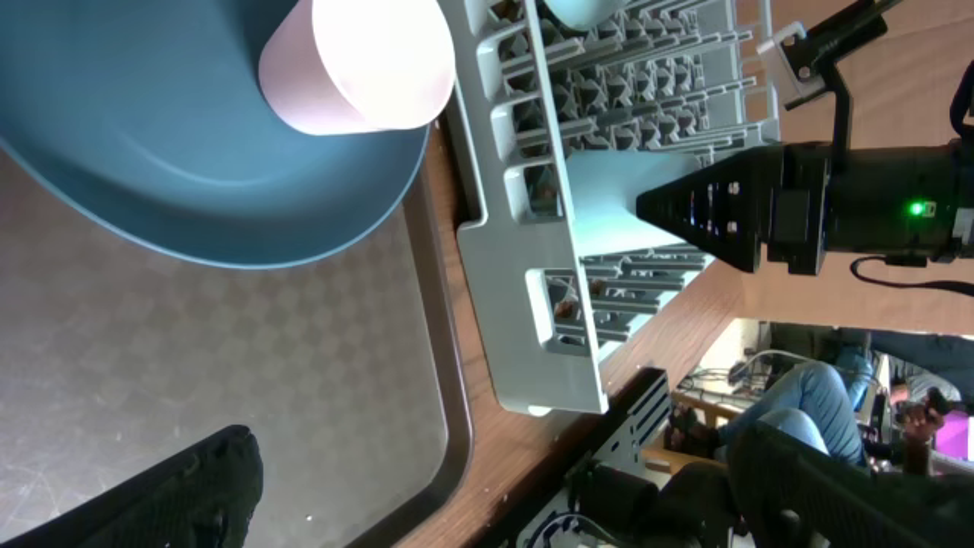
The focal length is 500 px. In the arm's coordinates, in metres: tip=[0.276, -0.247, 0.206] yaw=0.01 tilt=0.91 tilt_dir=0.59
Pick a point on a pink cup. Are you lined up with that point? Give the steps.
Pink cup: pixel (356, 70)
Going straight down, the gripper lands at: (171, 338)
Error right in the image: about 0.047 m
Error up in the image: about 0.121 m
Image right, in the arm's axes = (cos(yaw), sin(yaw)) = (cos(0.01), sin(0.01)) = (1.000, 0.010)
Image up, in the arm's axes = (-sin(yaw), cos(yaw)) = (-0.010, 1.000)
Move = error right * image right + error up * image up = 0.047 * (1.000, 0.010) + 0.121 * (-0.010, 1.000) = (0.046, 0.121) m
Goal = tip + move = (0.276, -0.247) + (0.046, 0.121) = (0.322, -0.126) m
Length of the move = sqrt(0.046^2 + 0.121^2) = 0.129 m
Lined up (within 0.02 m)? 0.129 >= 0.02, so no
